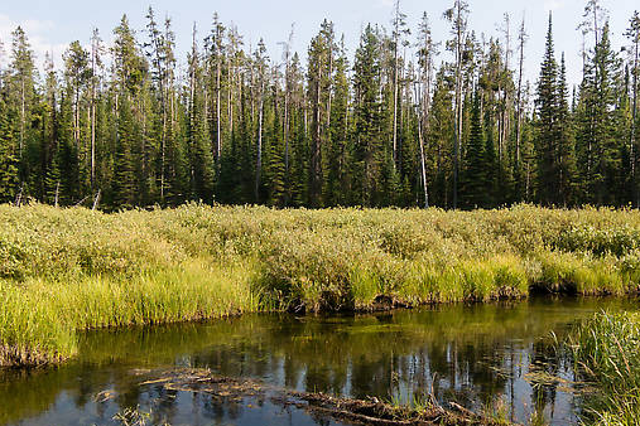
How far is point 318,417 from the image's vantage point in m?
6.93

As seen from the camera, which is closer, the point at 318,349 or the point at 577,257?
the point at 318,349

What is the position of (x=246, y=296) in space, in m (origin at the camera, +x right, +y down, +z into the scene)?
(-1.81, 2.15, 13.68)

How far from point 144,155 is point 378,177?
26086mm

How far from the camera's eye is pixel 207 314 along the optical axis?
1308cm

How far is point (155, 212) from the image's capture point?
25.0 meters

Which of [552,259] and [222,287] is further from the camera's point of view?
[552,259]

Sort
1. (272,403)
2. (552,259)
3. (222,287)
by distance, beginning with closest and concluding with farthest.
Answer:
(272,403) → (222,287) → (552,259)

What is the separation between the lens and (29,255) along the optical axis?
12.5 metres

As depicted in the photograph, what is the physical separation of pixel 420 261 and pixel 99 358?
30.5 ft

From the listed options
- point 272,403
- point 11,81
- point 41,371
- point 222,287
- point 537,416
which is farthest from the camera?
point 11,81

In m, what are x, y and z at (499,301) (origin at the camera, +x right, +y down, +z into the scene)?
(5.31, 2.63, 15.17)

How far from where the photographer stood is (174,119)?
6806 cm

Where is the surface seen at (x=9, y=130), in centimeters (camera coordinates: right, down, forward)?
(-3387, -880, 6461)

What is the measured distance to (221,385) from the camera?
8.31 m

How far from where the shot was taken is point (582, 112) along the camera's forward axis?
51.9 metres

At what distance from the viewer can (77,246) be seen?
13.4m

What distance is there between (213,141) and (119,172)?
13531 mm

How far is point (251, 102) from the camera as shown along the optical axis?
6696cm

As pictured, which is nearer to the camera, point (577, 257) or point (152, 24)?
point (577, 257)

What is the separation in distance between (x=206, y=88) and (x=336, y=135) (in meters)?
27.8

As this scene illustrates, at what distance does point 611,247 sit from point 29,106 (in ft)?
260

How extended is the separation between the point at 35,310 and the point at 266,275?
6149 mm
